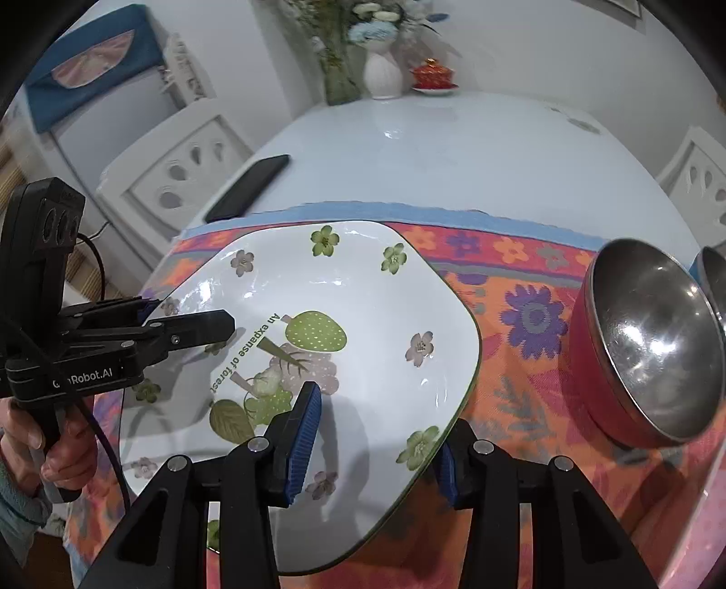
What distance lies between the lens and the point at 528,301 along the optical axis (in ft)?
0.551

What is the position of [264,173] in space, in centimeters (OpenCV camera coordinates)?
(-15.1, -22.2, 35.6)

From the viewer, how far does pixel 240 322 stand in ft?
0.533

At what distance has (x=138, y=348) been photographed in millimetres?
98

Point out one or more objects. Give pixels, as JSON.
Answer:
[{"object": "black cable", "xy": [106, 435]}]

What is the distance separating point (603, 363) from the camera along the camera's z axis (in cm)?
8.4

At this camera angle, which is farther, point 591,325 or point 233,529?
point 591,325

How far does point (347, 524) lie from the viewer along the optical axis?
87mm

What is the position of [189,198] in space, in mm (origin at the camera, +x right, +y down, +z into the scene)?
(-336, -237, 418)

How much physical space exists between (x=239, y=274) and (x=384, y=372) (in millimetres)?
114

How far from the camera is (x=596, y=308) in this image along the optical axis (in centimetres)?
9.3

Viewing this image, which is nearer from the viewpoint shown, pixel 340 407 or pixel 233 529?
pixel 233 529

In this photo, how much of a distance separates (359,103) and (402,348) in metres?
0.675

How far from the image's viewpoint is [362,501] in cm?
9.6

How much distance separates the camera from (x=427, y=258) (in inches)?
7.99

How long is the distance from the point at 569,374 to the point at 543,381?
0.065ft

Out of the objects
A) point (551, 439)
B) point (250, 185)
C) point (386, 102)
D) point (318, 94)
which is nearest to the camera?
point (551, 439)

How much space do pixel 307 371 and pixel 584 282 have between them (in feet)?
0.507
